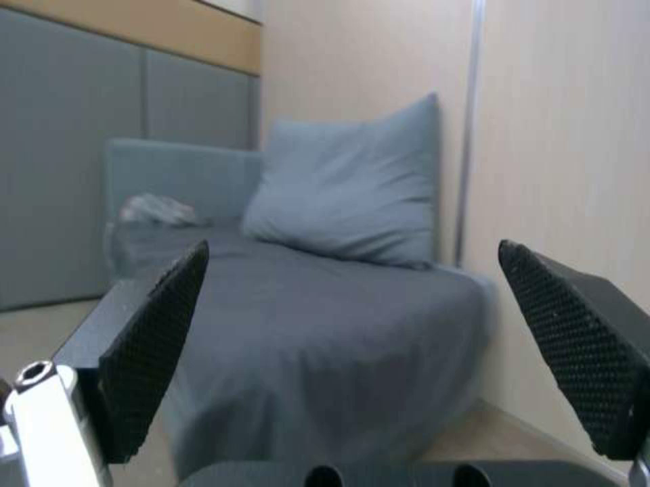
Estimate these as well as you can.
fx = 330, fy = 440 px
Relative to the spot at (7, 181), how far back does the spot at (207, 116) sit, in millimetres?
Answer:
453 millimetres
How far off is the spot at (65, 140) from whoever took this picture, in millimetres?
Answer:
1465 millimetres
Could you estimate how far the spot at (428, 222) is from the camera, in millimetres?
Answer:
1050 millimetres
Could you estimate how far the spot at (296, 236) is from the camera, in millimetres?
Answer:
1092 millimetres
